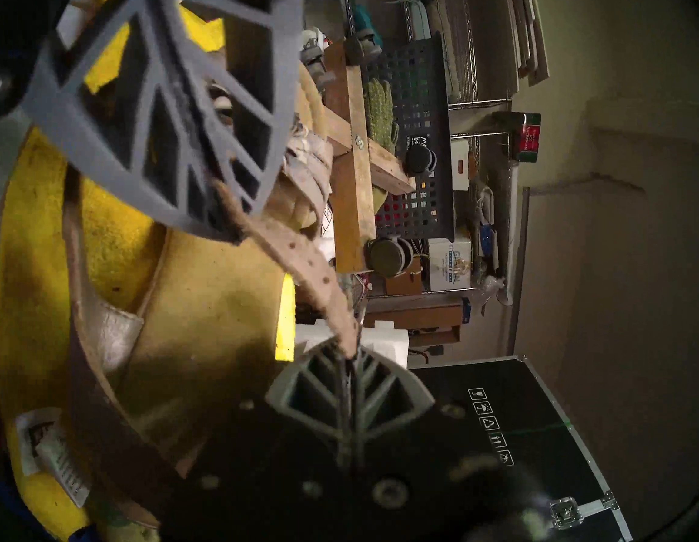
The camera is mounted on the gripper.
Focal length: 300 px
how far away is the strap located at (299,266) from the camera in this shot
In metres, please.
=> 0.072
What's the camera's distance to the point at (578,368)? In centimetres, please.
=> 268.5
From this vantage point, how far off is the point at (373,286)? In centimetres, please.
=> 243.4
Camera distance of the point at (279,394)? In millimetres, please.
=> 80
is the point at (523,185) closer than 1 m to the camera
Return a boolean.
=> False
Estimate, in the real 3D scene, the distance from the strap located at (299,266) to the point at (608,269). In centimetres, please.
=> 315.7
